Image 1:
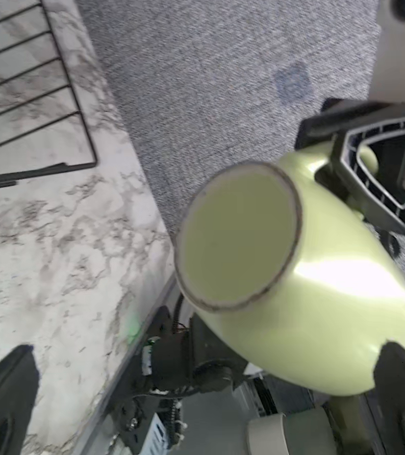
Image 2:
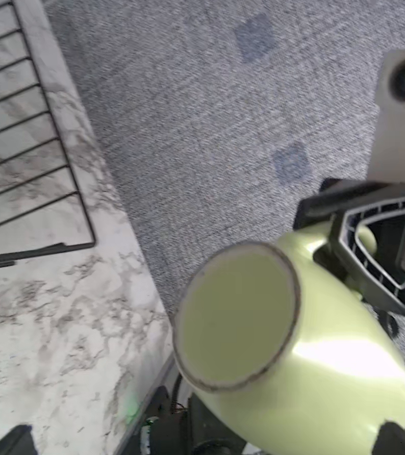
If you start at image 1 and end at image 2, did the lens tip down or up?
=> up
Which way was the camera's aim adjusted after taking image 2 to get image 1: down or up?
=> down
